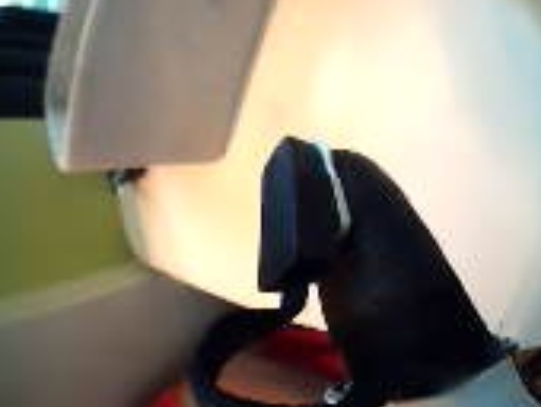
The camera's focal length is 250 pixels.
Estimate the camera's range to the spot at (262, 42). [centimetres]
22 cm
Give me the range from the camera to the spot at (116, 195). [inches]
19 in
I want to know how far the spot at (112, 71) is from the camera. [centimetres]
16 cm
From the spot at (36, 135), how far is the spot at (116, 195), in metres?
0.22 m
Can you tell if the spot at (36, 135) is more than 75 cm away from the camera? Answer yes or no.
no
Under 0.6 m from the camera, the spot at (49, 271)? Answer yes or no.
yes
